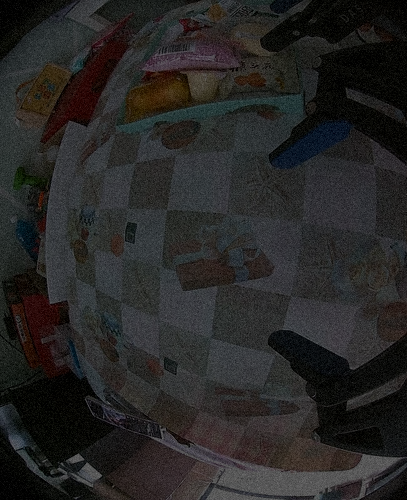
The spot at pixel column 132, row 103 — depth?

16.7cm.

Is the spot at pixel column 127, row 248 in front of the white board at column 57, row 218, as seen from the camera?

Yep.

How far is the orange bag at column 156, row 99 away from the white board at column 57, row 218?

31.5cm.

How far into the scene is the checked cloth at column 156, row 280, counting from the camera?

20.7cm.

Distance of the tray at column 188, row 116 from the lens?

17.5cm.

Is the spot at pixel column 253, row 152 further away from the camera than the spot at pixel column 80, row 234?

Nope.

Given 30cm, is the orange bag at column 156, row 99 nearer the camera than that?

Yep.

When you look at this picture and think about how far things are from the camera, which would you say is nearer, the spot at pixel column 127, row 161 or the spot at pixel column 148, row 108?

The spot at pixel column 148, row 108.

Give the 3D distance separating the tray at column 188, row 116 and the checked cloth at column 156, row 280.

18.8cm.

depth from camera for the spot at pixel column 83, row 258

26.8cm.

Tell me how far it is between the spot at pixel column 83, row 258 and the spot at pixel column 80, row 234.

4.2cm.

